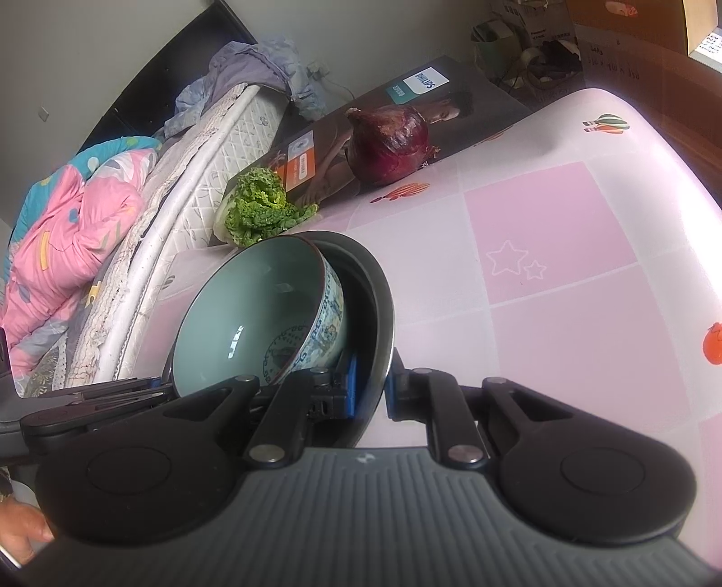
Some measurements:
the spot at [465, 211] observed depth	24.1 cm
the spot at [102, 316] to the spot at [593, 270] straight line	65.6 cm
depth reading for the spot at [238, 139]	95.5 cm
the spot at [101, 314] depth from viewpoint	45.0 cm
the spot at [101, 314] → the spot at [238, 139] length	71.1 cm
